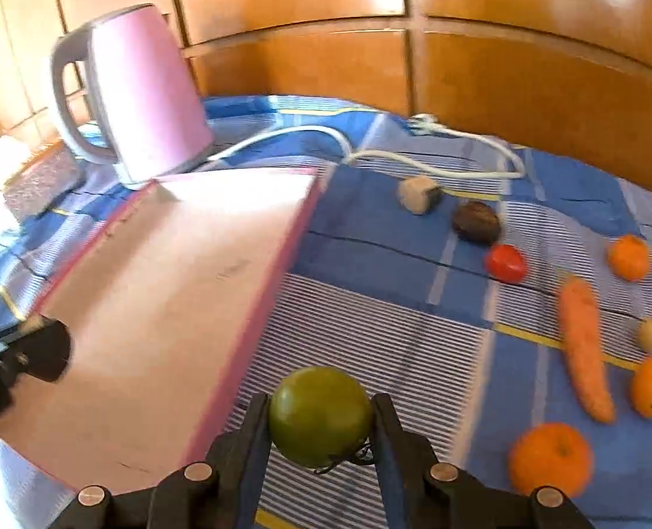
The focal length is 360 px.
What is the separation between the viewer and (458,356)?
0.194 meters

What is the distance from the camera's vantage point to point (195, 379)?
191 millimetres

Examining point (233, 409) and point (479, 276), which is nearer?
point (233, 409)

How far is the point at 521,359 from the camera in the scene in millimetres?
186

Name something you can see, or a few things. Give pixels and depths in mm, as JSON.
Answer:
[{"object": "carrot", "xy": [583, 349], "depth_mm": 166}, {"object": "dark fruit", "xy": [476, 220], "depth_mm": 266}, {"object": "pale chunk", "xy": [419, 194], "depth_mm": 293}, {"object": "red tomato", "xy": [505, 263], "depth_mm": 229}, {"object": "green round fruit", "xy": [320, 417], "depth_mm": 97}]

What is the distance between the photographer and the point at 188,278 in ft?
0.861

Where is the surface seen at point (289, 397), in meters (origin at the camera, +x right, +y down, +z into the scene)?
(-0.011, 0.040, 0.102)

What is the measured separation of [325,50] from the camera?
451 mm

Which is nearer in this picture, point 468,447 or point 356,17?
point 468,447

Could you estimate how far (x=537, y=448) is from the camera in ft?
0.393

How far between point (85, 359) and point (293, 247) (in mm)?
173

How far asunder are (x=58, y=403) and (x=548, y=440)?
0.283 metres

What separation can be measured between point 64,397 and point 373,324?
21.3cm

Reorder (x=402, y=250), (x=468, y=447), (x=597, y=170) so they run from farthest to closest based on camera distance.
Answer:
(x=597, y=170)
(x=402, y=250)
(x=468, y=447)

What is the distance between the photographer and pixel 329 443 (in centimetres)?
9.5

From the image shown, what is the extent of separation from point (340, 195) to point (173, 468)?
26.4 cm

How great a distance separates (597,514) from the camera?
0.103m

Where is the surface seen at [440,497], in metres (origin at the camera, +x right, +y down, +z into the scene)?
(0.026, 0.051, 0.065)
